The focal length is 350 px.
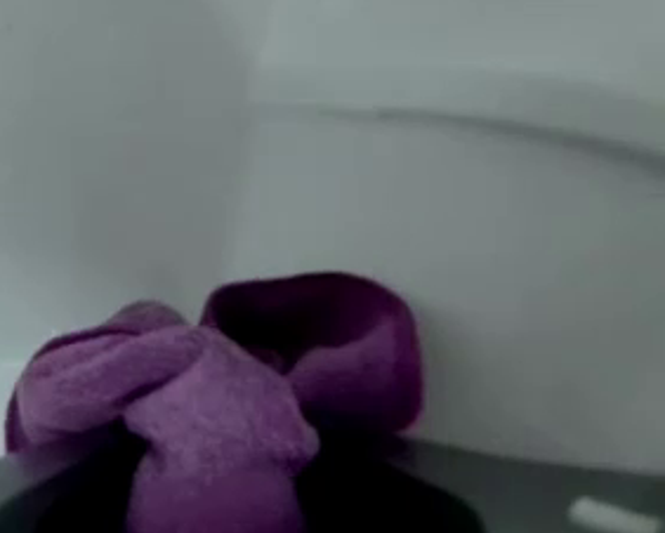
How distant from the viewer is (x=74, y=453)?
0.057 metres

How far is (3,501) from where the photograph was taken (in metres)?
0.036

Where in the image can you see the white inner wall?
[465,262]

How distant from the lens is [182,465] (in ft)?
0.222

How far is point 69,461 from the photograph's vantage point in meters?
0.054

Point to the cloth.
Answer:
[220,399]

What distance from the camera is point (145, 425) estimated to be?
70mm
